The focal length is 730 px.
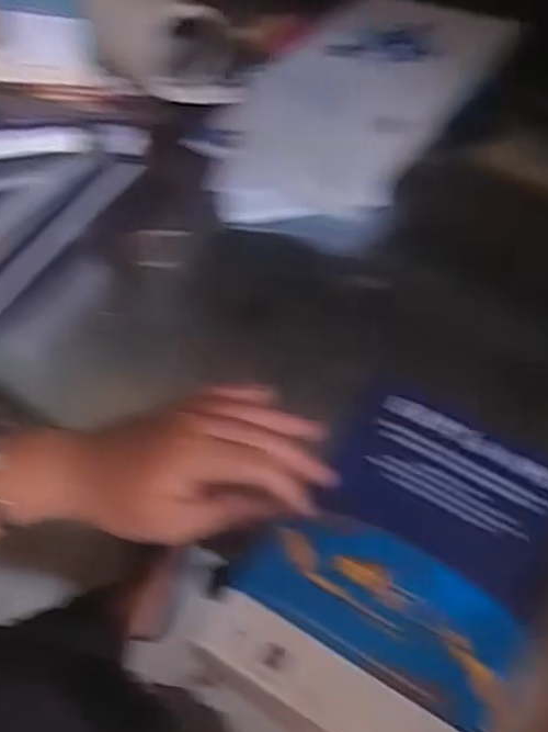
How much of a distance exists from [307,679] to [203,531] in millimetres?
107

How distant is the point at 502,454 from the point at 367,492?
9.4 centimetres

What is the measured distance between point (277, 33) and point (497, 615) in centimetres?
64.4

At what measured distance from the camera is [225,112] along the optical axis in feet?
2.368

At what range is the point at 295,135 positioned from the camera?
0.712 m

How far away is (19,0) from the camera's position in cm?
58.1

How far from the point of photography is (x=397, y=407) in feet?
1.663

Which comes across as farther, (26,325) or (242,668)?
(26,325)

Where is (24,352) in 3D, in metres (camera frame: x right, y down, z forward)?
(-0.227, -0.010, 0.643)

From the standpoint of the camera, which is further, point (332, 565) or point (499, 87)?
point (499, 87)

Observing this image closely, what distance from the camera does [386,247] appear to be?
0.679 m

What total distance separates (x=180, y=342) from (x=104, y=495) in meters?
0.253

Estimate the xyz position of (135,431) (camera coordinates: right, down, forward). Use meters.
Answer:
(-0.086, 0.042, 0.438)

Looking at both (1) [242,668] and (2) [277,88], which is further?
(2) [277,88]

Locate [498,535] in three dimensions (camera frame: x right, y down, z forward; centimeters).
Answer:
(13.5, 10.5, 45.7)

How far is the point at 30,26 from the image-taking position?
1.959 feet

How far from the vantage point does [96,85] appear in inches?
25.37

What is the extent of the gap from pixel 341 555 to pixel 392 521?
42mm

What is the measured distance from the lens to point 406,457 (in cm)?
48.8

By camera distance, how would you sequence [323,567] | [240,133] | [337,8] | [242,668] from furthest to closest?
[337,8] → [240,133] → [323,567] → [242,668]

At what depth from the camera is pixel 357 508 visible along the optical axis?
1.506 ft

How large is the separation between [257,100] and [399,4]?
0.172 m

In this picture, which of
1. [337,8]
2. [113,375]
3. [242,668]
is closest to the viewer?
[242,668]
